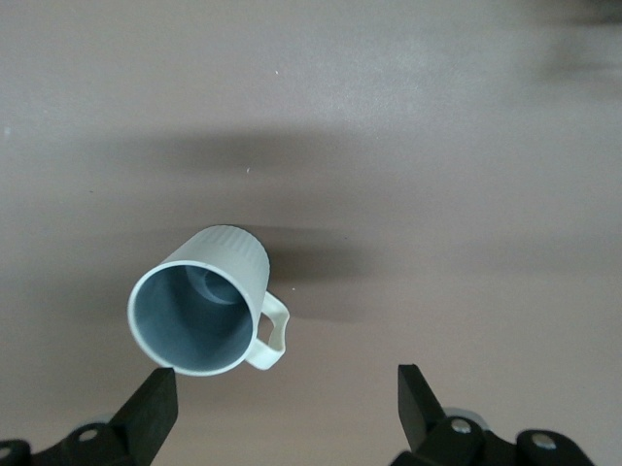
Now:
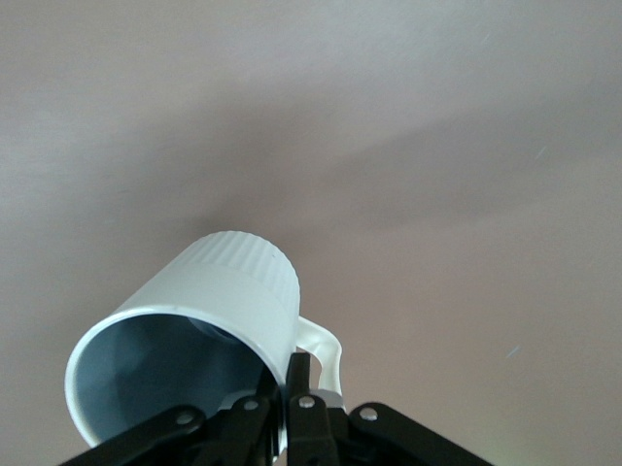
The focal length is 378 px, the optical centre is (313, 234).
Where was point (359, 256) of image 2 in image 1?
[95, 333]
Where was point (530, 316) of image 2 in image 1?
[264, 444]
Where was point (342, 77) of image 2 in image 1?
[100, 160]
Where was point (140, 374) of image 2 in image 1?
moved
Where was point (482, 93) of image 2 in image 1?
[234, 218]
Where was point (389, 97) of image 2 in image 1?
[144, 193]
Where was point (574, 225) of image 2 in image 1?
[314, 368]
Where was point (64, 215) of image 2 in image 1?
out of view
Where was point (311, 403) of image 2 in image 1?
on the gripper
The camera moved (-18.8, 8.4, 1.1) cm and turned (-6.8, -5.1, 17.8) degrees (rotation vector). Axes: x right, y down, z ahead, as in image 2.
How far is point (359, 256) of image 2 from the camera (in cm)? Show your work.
Same point in image 1: (95, 333)
Lens distortion: small
Corrected for the turn = (95, 333) rotated by (6.8, 5.1, -17.8) degrees = (174, 336)
Parallax in x = 174 - 359 = -185 px
Pixels from centre = 174 - 313 = -139 px
Depth = (focal length * move right - pixels from centre * move ahead) / parallax = (378 * (-18.8) - (-139) * 1.1) / (-185) = (-7106.4 - (-152.9)) / (-185) = -6953.5 / (-185) = 37.6 cm
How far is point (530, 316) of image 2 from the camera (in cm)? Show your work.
Same point in image 1: (264, 444)
Lens distortion: small
Corrected for the turn = (264, 444) rotated by (6.8, 5.1, -17.8) degrees = (355, 389)
Parallax in x = 355 - 530 = -175 px
Pixels from centre = 355 - 313 = 42 px
Depth = (focal length * move right - pixels from centre * move ahead) / parallax = (378 * (-18.8) - 42 * 1.1) / (-175) = (-7106.4 - 46.2) / (-175) = -7152.6 / (-175) = 40.9 cm
